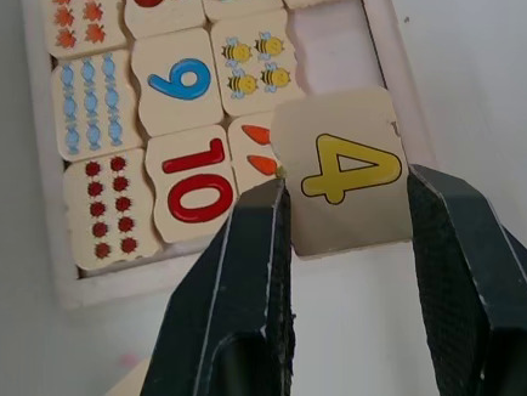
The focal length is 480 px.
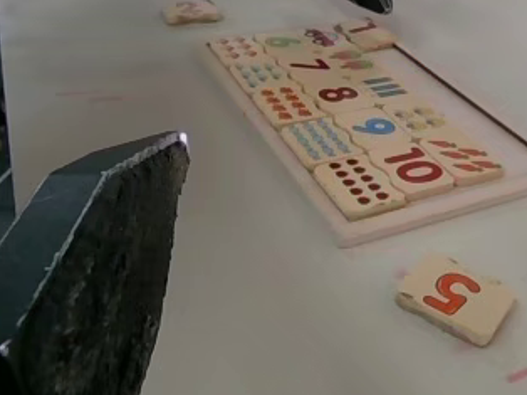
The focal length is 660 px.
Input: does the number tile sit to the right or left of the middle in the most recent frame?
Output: right
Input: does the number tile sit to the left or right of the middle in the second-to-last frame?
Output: left
